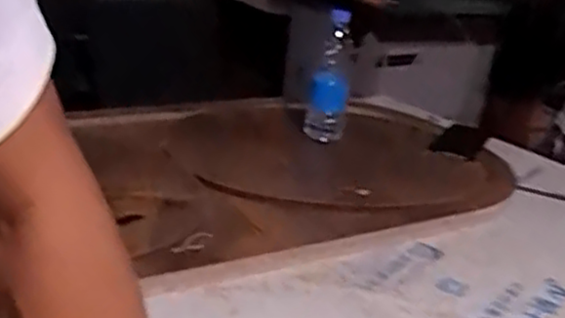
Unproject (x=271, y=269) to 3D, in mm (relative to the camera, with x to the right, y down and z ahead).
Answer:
(-12, 127, 840)

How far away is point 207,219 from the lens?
96.2cm

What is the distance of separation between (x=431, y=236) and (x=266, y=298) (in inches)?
10.30

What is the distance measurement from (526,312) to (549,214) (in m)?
0.319

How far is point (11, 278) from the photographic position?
1.178 ft

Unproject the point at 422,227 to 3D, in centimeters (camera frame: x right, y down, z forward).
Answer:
(18.2, 9.0, 95.2)

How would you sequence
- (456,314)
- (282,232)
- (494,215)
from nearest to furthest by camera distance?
(456,314), (282,232), (494,215)

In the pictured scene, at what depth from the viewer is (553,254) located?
3.136 feet

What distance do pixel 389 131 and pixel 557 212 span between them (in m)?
0.338

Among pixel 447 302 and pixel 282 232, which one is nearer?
pixel 447 302

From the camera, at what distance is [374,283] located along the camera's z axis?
86.0cm

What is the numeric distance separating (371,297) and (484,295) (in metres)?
0.142

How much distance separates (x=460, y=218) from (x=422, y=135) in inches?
12.97

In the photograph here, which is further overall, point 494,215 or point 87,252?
point 494,215

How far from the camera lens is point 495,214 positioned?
104.7 centimetres

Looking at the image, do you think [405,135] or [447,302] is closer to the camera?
[447,302]

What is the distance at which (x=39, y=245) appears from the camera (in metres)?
0.352

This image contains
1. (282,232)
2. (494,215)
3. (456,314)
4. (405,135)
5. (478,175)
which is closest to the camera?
(456,314)

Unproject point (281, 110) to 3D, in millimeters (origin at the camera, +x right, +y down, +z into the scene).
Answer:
(-2, -89, 1355)

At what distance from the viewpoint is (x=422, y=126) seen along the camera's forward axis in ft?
4.303

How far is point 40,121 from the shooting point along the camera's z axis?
1.147 feet

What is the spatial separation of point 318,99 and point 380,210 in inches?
10.09

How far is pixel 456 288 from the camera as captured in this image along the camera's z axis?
0.866m
